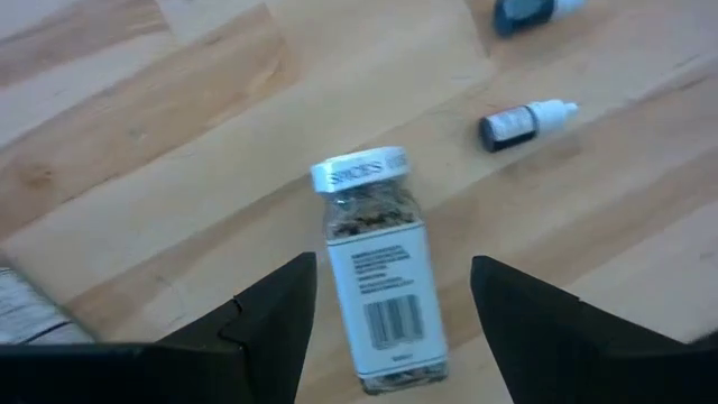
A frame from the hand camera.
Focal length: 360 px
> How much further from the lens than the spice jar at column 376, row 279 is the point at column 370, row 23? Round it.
The point at column 370, row 23 is 3 cm farther back.
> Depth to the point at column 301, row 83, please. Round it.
Looks like 19 cm.
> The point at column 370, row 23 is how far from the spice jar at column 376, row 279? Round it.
Close to 13 cm.
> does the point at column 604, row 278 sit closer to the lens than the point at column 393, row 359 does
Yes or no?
No
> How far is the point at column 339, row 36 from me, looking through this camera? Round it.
The point at column 339, row 36 sits about 19 cm away.
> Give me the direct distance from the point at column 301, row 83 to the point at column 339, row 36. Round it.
Roughly 3 cm in a straight line.
